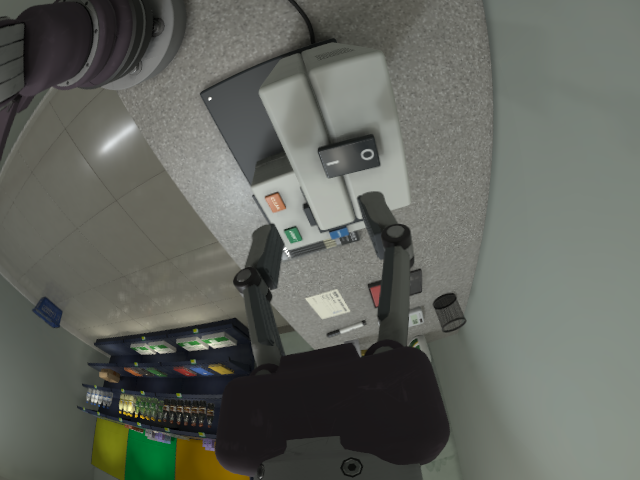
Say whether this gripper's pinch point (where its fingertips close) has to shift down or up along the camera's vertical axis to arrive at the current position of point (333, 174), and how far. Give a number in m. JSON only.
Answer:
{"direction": "up", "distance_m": 0.040}

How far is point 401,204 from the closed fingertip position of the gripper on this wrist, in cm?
9.3

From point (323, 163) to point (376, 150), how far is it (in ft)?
0.11

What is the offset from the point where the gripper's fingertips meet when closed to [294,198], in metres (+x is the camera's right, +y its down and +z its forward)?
(-0.034, -0.053, 0.221)

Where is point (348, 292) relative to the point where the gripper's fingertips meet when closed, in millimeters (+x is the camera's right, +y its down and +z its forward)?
(74, 139, 549)

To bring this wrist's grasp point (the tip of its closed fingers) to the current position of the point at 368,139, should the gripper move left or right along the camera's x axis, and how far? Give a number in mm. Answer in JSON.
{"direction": "right", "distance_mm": 29}

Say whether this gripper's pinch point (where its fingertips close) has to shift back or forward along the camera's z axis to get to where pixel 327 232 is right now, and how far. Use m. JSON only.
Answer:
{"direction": "forward", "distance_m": 0.268}

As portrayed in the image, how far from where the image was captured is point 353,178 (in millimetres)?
176

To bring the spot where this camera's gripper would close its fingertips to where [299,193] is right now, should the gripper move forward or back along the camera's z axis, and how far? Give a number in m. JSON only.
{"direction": "forward", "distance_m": 0.216}

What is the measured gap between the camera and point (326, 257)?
0.58 m

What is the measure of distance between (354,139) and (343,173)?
2.4 centimetres

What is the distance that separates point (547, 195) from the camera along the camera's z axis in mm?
293

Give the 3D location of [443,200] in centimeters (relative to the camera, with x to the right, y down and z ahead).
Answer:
(25.0, -8.0, 49.1)

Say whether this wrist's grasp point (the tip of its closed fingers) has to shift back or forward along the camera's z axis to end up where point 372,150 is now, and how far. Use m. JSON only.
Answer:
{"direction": "forward", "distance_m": 0.023}

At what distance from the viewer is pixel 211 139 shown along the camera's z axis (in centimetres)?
37.0

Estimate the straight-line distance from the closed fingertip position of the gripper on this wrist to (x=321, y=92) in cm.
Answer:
8.1

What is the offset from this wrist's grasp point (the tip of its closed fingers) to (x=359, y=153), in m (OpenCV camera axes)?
(0.024, -0.051, 0.025)

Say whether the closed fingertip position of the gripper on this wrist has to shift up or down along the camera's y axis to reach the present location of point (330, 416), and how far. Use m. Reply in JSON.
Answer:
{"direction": "down", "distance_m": 0.038}

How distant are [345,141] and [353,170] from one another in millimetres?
20

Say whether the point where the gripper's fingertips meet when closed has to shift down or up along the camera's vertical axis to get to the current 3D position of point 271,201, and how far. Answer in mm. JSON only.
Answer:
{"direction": "up", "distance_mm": 49}
